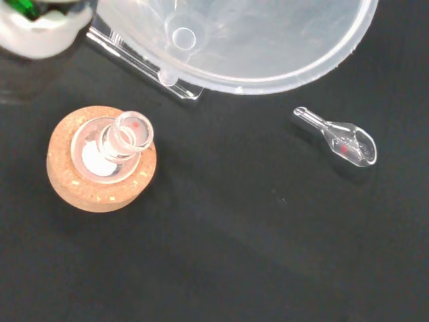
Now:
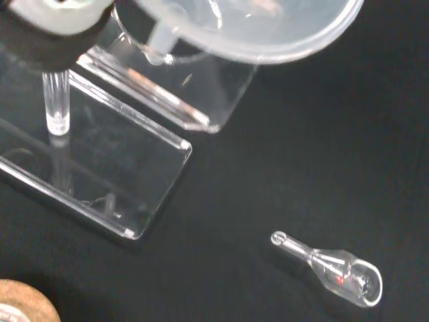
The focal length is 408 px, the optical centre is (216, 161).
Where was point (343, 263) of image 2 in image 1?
[348, 131]
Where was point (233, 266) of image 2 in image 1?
[267, 129]
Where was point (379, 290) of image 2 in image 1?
[374, 155]
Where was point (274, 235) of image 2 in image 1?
[296, 109]
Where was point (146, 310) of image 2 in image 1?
[206, 152]
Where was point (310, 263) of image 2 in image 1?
[323, 132]
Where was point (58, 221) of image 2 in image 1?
[134, 80]
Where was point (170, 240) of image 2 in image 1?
[219, 105]
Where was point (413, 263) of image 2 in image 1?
[396, 141]
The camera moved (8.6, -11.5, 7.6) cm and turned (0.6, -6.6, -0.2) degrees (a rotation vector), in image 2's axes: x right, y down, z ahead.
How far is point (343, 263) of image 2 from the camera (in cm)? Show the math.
In image 1: (348, 131)
Lens distortion: small
Corrected for the turn = (348, 131) rotated by (-0.6, 6.6, 0.2) degrees = (402, 135)
Shift in y = 135 − 263 = -128 px
Pixels from centre = 135 − 161 = -26 px
Depth = (focal length × move down − pixels from centre × move ahead) ÷ shift = (408 × (-11.5) − (-26) × 7.6) ÷ (-128) = (-4692 − (-197.6)) ÷ (-128) = -4494.4 ÷ (-128) = 35.1 cm
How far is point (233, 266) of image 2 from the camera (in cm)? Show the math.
In image 1: (267, 129)
Lens distortion: small
Corrected for the turn = (267, 129) rotated by (-0.6, 6.6, 0.2) degrees = (316, 133)
Shift in y = 133 − 266 = -133 px
Pixels from centre = 133 − 161 = -28 px
Depth = (focal length × move down − pixels from centre × move ahead) ÷ shift = (408 × (-11.5) − (-28) × 7.6) ÷ (-133) = (-4692 − (-212.8)) ÷ (-133) = -4479.2 ÷ (-133) = 33.7 cm
